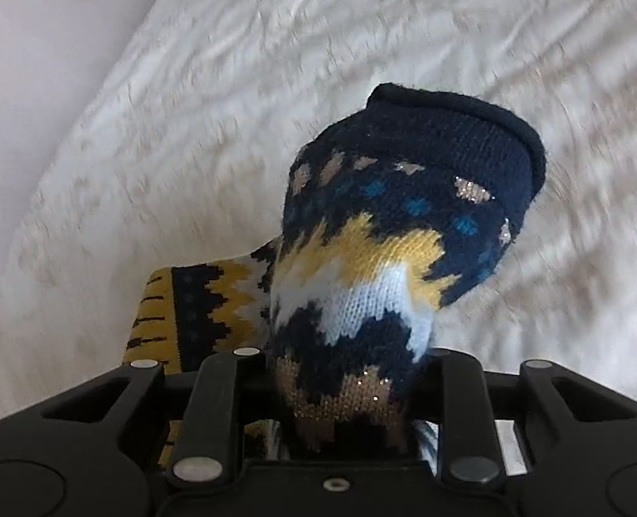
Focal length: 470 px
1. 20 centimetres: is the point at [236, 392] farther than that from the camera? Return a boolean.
false
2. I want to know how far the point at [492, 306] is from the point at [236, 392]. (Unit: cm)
18
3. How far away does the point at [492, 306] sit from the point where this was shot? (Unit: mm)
235
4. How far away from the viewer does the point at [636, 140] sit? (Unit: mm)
212
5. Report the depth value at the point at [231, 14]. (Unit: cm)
61
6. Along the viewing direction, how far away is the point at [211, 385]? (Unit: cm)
8
